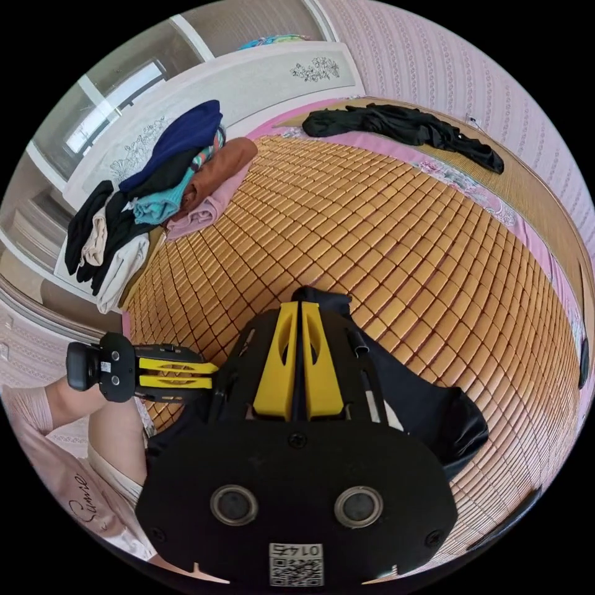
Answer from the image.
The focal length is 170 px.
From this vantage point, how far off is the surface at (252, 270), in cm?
34.5 cm
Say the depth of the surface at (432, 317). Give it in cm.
21.8 cm
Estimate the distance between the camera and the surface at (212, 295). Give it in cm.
36.0 cm
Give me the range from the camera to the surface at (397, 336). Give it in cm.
22.9 cm
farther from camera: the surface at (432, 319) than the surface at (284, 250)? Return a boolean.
False
